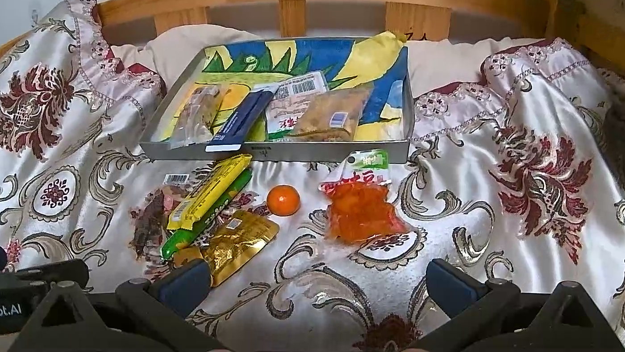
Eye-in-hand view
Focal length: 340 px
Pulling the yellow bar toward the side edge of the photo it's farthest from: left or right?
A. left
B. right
B
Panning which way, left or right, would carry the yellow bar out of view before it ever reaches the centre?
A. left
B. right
B
